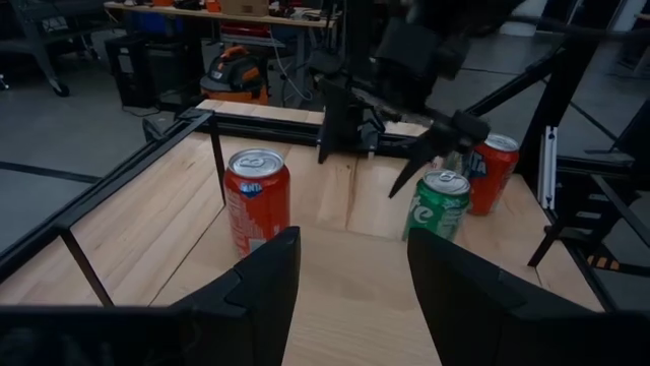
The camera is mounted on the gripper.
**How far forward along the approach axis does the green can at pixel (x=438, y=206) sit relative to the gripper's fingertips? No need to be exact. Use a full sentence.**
To be level with the green can at pixel (x=438, y=206), the gripper must still advance 0.25 meters.

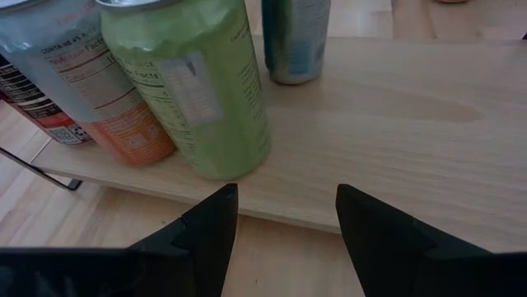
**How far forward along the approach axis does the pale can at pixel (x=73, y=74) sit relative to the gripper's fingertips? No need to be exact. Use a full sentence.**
To be level with the pale can at pixel (x=73, y=74), the gripper must still advance 0.04 meters.

